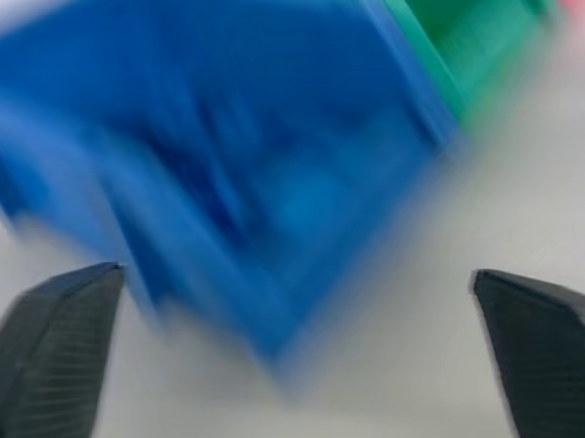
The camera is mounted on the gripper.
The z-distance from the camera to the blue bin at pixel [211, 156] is 22.6 cm.
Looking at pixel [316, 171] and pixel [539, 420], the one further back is pixel [316, 171].
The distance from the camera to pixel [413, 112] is 18.9 cm.
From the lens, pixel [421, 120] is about 18.9 cm away.
